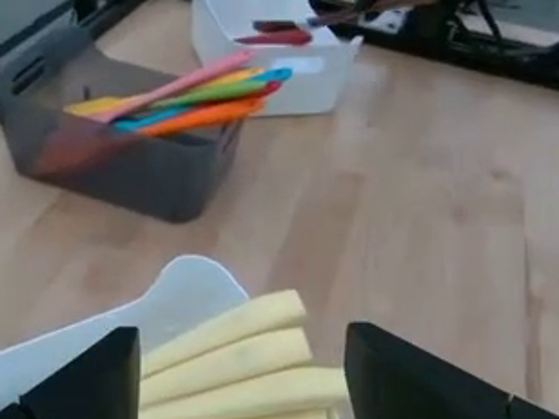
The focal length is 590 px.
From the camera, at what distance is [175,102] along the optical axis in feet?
1.597

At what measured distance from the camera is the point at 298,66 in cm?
57.9

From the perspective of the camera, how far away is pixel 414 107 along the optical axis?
67.4 centimetres

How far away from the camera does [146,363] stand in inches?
11.56

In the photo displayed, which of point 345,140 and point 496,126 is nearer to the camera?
point 345,140

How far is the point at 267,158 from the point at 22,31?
229.9cm

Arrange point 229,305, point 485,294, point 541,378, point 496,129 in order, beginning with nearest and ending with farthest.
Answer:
point 229,305
point 541,378
point 485,294
point 496,129

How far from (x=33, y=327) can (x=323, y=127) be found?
1.184ft

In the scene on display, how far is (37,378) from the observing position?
0.303 meters

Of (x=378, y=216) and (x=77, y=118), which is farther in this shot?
(x=378, y=216)

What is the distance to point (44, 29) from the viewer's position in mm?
2496

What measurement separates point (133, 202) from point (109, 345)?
385 millimetres

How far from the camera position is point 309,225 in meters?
0.496

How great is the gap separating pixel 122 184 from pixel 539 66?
54.4 centimetres

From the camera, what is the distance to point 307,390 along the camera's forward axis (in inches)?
10.60

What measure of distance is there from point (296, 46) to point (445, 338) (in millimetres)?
295

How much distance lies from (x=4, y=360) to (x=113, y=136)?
0.625 ft

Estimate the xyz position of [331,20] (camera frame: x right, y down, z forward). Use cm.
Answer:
(6.1, -23.6, 77.1)

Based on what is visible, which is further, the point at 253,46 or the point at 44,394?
the point at 253,46

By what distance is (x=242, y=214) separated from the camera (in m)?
0.491

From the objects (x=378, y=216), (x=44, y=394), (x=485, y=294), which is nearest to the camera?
(x=44, y=394)

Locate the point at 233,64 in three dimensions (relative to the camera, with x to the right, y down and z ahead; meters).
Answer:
(-0.040, -0.120, 0.493)

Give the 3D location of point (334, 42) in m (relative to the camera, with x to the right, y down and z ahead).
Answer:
(0.054, -0.172, 0.635)
